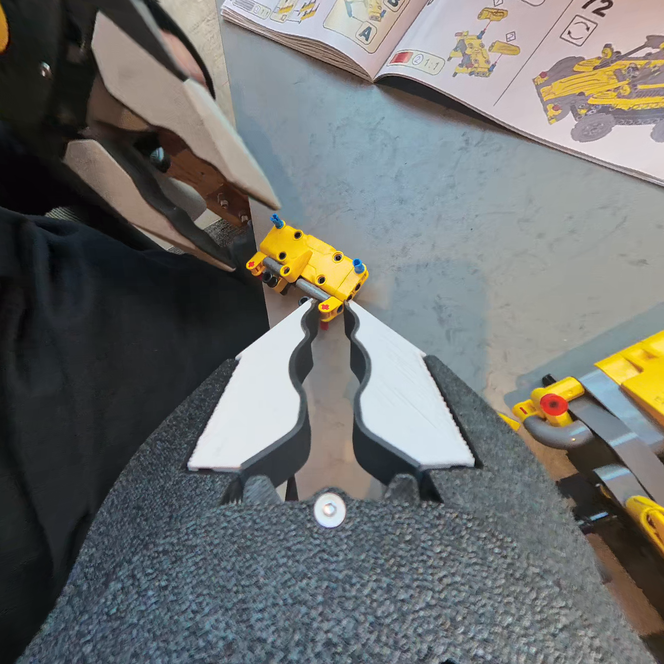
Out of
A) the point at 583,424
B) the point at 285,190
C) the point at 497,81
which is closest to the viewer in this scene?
the point at 583,424

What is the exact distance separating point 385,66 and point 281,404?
212mm

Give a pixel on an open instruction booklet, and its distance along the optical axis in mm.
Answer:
[503,54], 144 mm

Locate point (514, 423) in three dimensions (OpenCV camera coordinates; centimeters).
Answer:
(8.4, 4.2, 12.9)

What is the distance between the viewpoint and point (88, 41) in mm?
125

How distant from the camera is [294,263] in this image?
16.1 cm

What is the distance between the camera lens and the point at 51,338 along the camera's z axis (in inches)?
6.76

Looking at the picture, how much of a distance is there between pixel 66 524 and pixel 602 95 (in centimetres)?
35.3

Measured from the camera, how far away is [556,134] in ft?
0.449

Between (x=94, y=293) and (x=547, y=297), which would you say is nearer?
(x=547, y=297)

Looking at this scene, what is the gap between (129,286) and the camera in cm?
20.9

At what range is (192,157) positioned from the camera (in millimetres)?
780

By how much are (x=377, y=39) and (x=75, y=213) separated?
0.329 metres

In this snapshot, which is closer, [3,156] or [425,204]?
[425,204]

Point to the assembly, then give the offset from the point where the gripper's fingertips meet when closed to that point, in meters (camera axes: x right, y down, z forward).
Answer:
[309, 262], offset (-0.013, -0.026, 0.009)

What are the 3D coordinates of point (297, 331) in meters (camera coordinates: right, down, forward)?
(-0.013, 0.000, 0.109)

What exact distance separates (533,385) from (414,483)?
4.14 inches

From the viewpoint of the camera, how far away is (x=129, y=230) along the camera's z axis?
339mm

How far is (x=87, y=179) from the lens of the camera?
15.5cm
